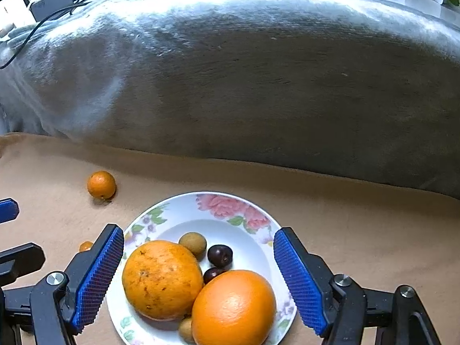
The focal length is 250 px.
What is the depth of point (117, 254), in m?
0.105
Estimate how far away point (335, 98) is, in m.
0.161
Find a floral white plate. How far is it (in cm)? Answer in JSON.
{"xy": [259, 232], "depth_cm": 21.6}
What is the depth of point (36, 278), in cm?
25.5
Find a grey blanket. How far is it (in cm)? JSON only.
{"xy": [255, 80], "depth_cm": 17.3}
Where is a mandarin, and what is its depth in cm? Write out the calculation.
Pixel: (101, 184)
Edges: (90, 175), (113, 198)
Size in the image = √((113 - 90)² + (198 - 175)²) = 33 px
Real size ≈ 4.0 cm
Distance from the camera = focal length × real size / size in the image = 250 × 4.0 / 33 = 30.3 cm
